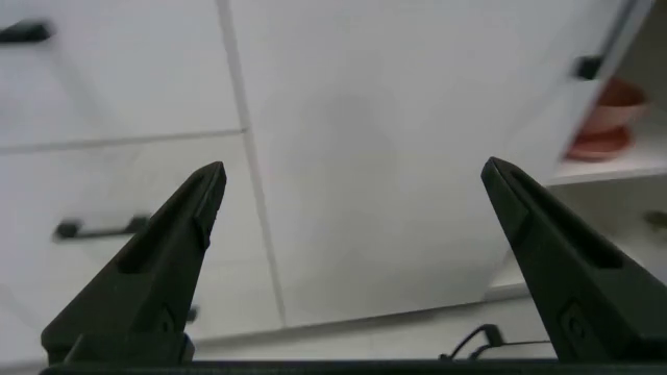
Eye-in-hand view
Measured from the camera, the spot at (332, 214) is 43.2 cm away.
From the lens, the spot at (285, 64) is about 30.2 cm away.
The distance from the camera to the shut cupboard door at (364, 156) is 38.1 cm.
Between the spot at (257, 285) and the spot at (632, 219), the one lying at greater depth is the spot at (632, 219).
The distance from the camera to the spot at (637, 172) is 52.1 cm.
